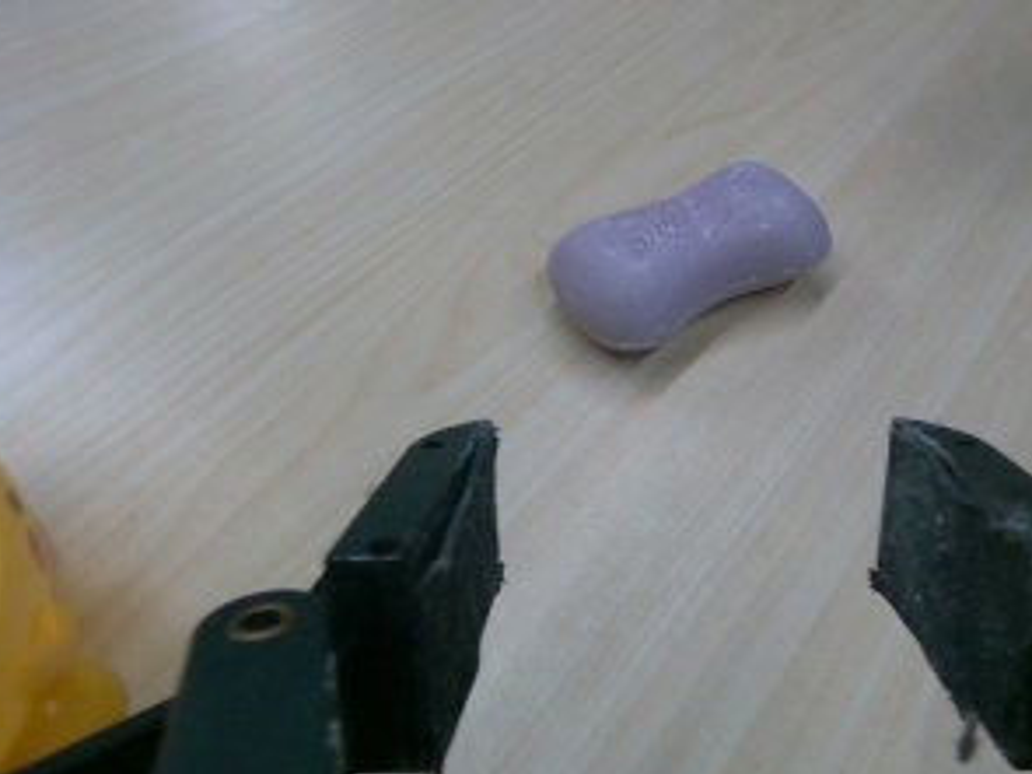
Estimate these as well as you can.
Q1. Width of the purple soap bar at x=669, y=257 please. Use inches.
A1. 1.4 in, roughly.

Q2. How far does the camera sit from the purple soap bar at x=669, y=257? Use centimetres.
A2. 22.9 cm from the camera.

